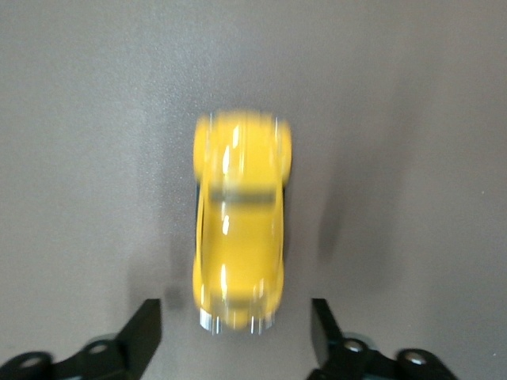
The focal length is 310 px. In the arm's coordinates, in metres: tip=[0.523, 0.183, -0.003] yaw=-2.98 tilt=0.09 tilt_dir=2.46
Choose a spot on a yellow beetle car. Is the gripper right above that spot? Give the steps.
Yellow beetle car: at (242, 146)
Where the gripper would land: (236, 307)
Error right in the image ≈ 0.005 m
Error up in the image ≈ 0.086 m
Image right, in the arm's axes = (cos(yaw), sin(yaw)) = (cos(-2.98), sin(-2.98)) = (-0.987, -0.161)
Image up, in the arm's axes = (-sin(yaw), cos(yaw)) = (0.161, -0.987)
Move = error right * image right + error up * image up = 0.005 * (-0.987, -0.161) + 0.086 * (0.161, -0.987) = (0.009, -0.086) m
Target = tip + move = (0.523, 0.183) + (0.009, -0.086) = (0.532, 0.097) m
Length of the move = sqrt(0.009^2 + (-0.086)^2) = 0.086 m
Lined up (within 0.02 m)? 0.086 >= 0.02, so no
